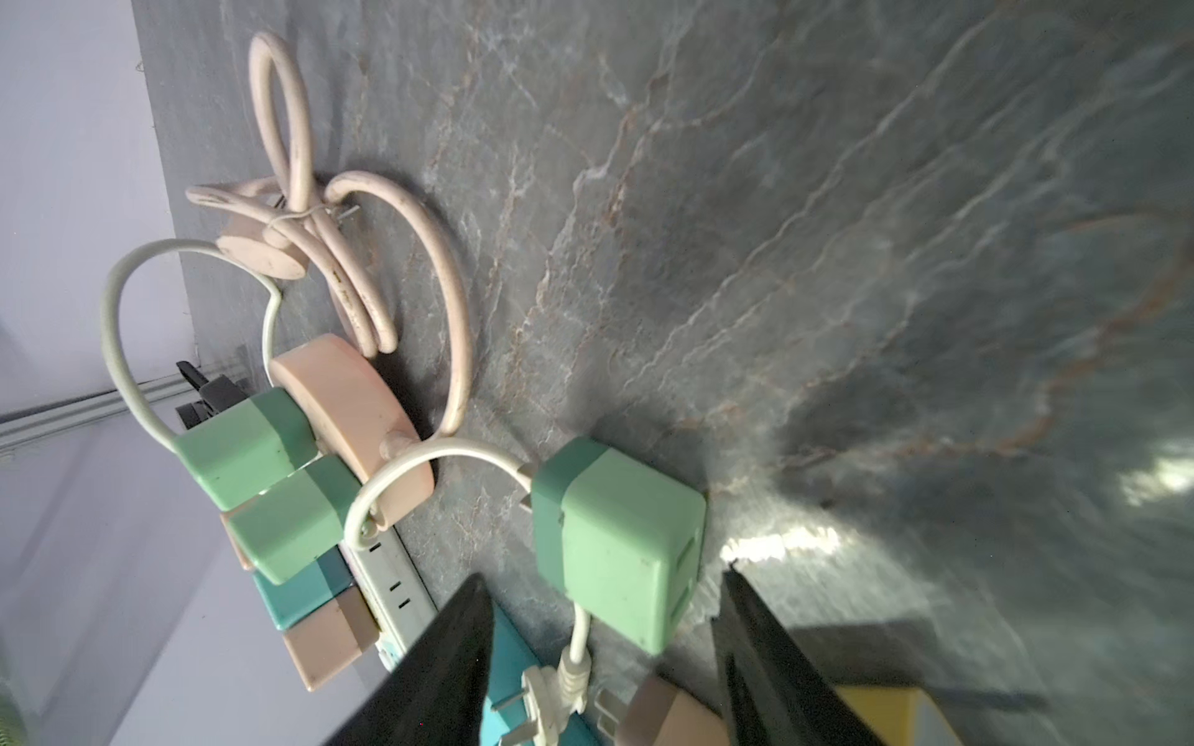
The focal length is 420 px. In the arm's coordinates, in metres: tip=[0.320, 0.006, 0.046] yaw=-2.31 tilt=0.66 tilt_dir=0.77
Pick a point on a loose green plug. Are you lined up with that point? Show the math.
Loose green plug: pixel (620, 541)
Spot straight below the gripper: (632, 564)
Offset right in the picture: about -0.004 m
Offset up in the picture: about 0.004 m
Picture right, in the arm's axes = (cos(yaw), sin(yaw)) = (cos(-2.31), sin(-2.31)) = (-0.674, -0.739)
Picture up, in the arm's axes = (-sin(yaw), cos(yaw)) = (0.739, -0.674)
Move = offset right * picture right + offset up * picture up = -0.004 * (-0.674, -0.739) + 0.004 * (0.739, -0.674) = (0.006, 0.000) m
Target = tip + move = (0.320, 0.006) + (0.006, 0.000) = (0.326, 0.006) m
Length of the move = sqrt(0.006^2 + 0.000^2) = 0.006 m
Lined up (within 0.02 m)? 0.006 < 0.02, so yes
